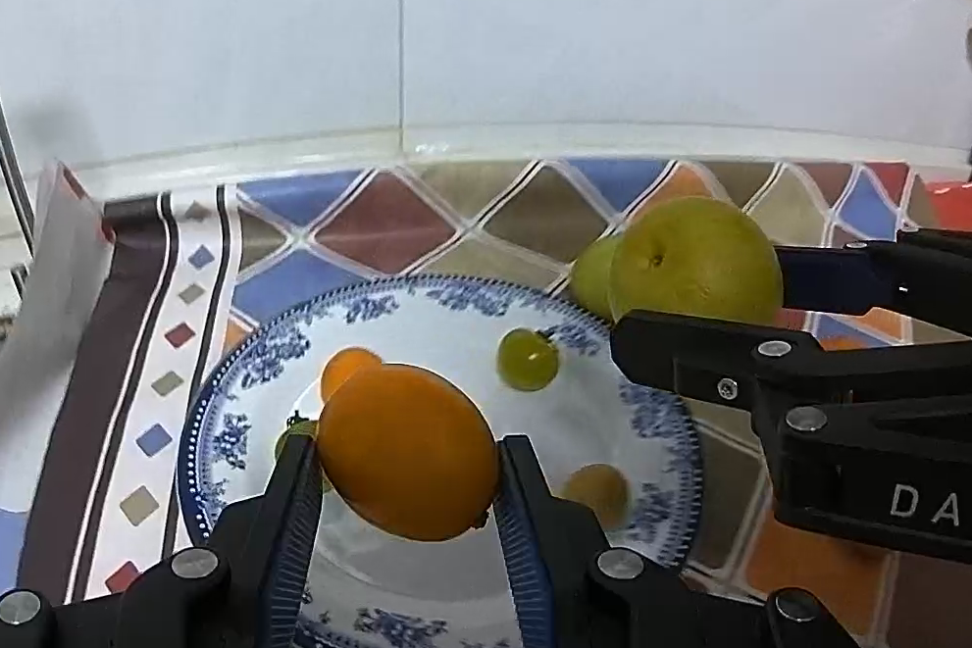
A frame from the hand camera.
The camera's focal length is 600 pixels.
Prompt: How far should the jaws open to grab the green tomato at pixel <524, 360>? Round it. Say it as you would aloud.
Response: three centimetres

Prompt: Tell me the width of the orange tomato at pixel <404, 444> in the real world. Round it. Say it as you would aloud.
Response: four centimetres

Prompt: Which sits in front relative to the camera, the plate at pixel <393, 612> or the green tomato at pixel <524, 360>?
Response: the plate

